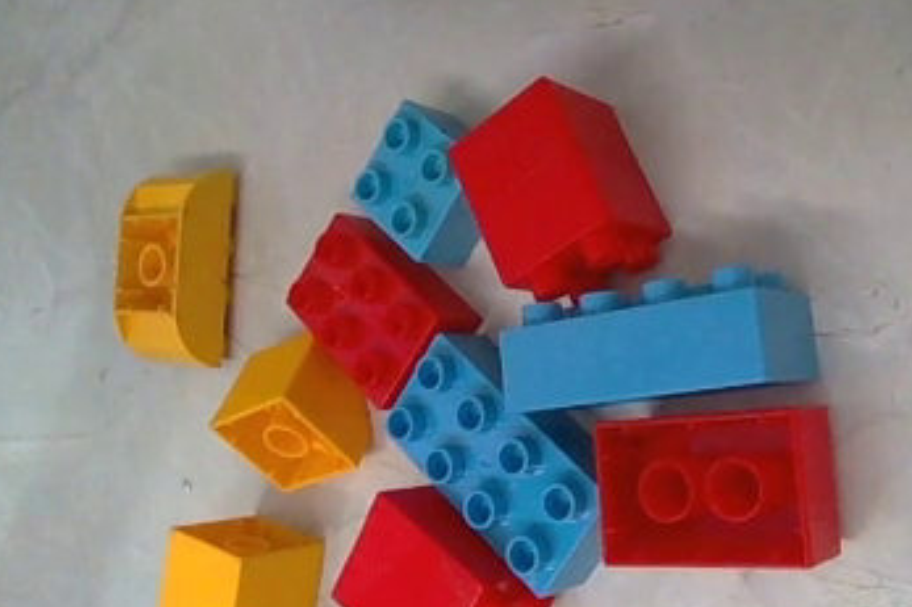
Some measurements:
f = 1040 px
Input: Sorting the yellow lego at (174, 224) and the yellow brick at (235, 571) by pixel row counted from the top, largest first, which ends up first in the list: the yellow brick at (235, 571) or the yellow lego at (174, 224)?
Output: The yellow brick
Input: With sorted(objs, key=lambda o: -o.x), would the yellow lego at (174, 224) appear before or after a detection at the image's centre column?
Output: After
